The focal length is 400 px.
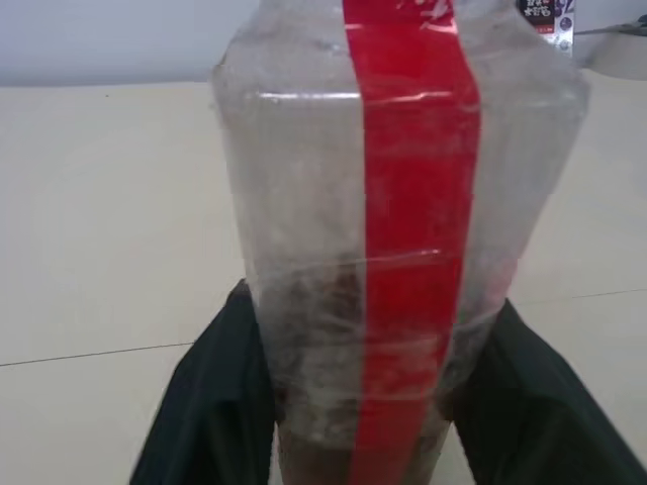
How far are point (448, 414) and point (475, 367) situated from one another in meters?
0.011

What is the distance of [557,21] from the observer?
423 mm

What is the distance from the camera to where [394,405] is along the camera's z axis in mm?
64

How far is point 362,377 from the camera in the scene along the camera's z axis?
62mm

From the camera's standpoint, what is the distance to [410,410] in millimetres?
66

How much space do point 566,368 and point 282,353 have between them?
0.045 metres

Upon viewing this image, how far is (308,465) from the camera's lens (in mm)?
74

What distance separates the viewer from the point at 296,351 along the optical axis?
6.3 centimetres

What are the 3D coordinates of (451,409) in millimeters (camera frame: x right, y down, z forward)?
(23, 29, 70)

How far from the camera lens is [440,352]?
0.200 ft

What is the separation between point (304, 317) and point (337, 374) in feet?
0.035

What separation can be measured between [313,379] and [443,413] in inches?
0.96

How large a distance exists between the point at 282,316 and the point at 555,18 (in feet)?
1.679

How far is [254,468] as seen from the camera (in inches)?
2.43

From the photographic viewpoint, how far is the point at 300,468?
7.6cm

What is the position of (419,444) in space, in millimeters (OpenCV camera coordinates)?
(17, 36, 71)

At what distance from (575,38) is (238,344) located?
613mm

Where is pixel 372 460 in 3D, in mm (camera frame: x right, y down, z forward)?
(9, 39, 71)
